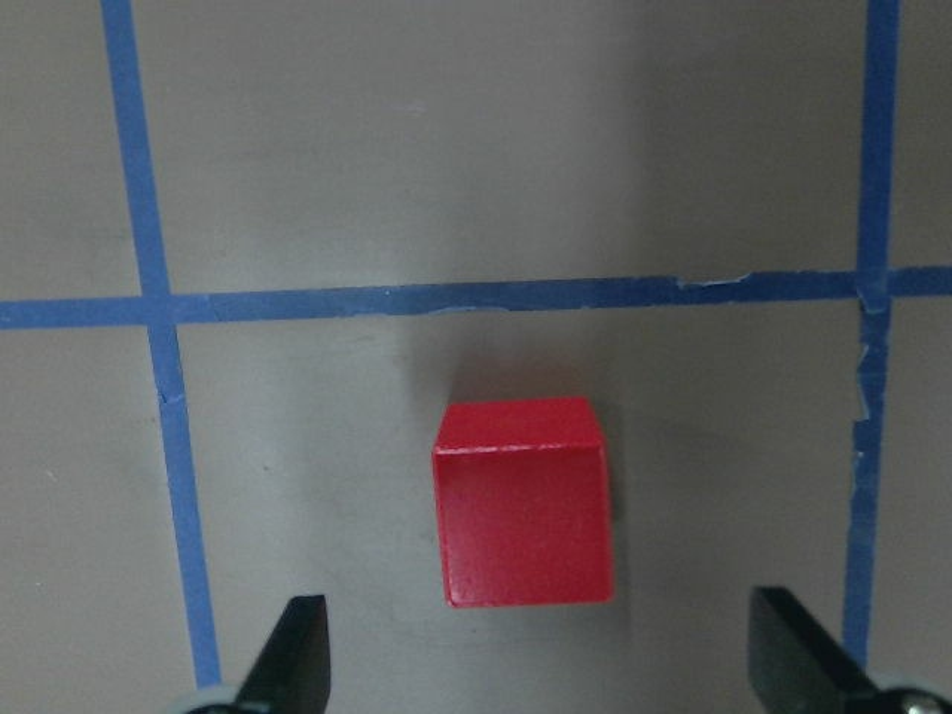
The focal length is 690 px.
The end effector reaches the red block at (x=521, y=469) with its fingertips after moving 0.1 inches to the left, 1.0 inches up and 1.2 inches forward.
